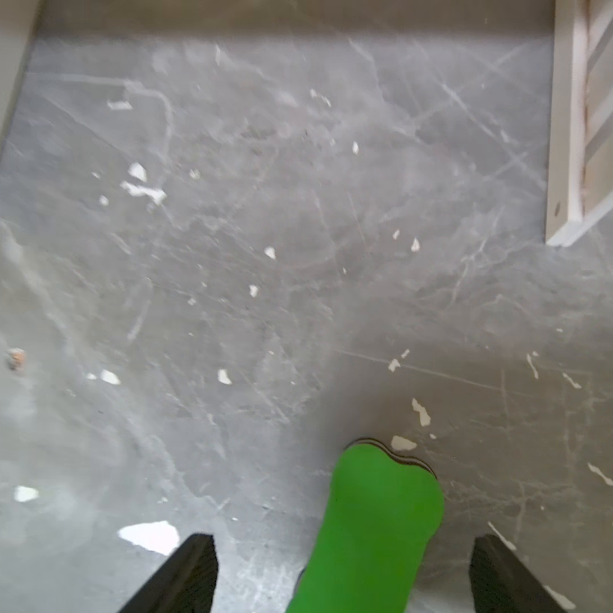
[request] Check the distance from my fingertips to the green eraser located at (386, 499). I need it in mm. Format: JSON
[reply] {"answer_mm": 39}
